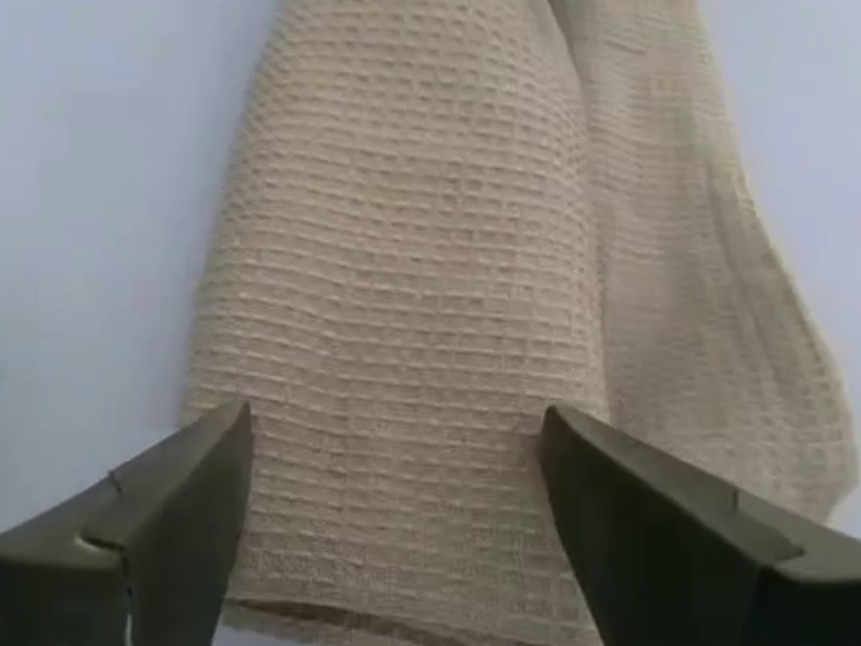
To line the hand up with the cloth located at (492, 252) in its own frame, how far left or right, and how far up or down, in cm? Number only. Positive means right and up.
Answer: [2.0, 2.5]
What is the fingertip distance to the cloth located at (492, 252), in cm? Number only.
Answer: 4.0
